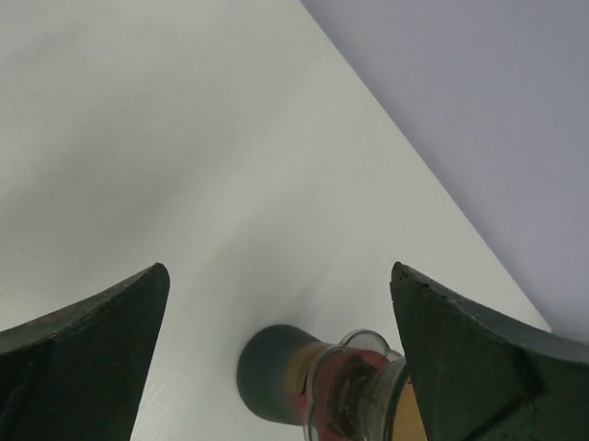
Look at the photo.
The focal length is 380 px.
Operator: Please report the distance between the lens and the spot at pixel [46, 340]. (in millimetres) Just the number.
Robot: 75
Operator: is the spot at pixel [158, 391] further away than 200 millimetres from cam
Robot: yes
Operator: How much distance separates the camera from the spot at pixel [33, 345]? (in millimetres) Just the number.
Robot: 71
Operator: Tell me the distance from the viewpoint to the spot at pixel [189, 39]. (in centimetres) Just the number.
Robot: 38.3
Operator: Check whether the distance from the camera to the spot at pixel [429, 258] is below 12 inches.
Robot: no
